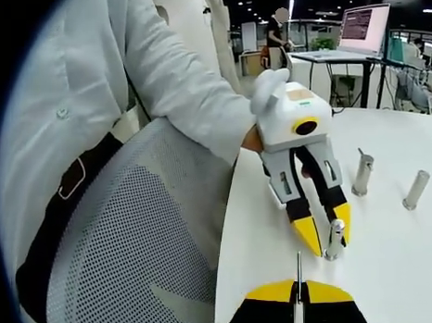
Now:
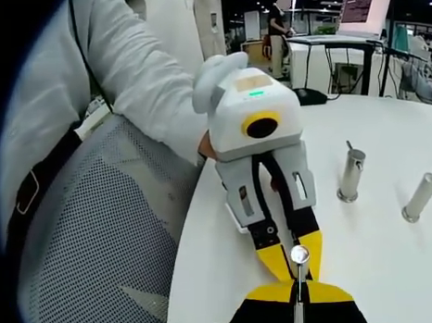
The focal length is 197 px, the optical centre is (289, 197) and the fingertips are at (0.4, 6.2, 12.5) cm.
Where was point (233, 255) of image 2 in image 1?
[266, 237]
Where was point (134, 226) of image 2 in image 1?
[164, 226]
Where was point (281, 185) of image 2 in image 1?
[314, 171]
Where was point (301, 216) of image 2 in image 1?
[332, 193]
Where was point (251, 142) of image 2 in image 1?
[295, 138]
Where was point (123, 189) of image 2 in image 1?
[157, 190]
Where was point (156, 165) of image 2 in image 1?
[184, 169]
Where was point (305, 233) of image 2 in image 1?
[336, 205]
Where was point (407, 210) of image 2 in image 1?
[406, 201]
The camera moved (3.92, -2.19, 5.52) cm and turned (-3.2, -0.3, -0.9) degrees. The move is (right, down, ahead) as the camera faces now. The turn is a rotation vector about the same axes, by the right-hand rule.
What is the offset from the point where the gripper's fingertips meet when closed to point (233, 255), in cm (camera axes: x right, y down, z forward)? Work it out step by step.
Same point in image 1: (266, 237)
Lens distortion: too large to triangulate
Estimated depth ≈ 19.3 cm
Right of the camera ≈ -5.9 cm
Down from the camera ≈ 6.1 cm
Offset = (right, down, depth) - fingertips = (-5.9, 6.1, 19.3) - (0.4, 6.2, 12.5) = (-6.3, -0.1, 6.8) cm
Between the fingers? no
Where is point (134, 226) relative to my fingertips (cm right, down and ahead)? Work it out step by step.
Same point in image 1: (164, 226)
Lens distortion: too large to triangulate
Estimated depth ≈ 18.5 cm
Right of the camera ≈ -19.1 cm
Down from the camera ≈ 3.5 cm
Offset = (right, down, depth) - fingertips = (-19.1, 3.5, 18.5) - (0.4, 6.2, 12.5) = (-19.5, -2.7, 6.0) cm
Between the fingers? no
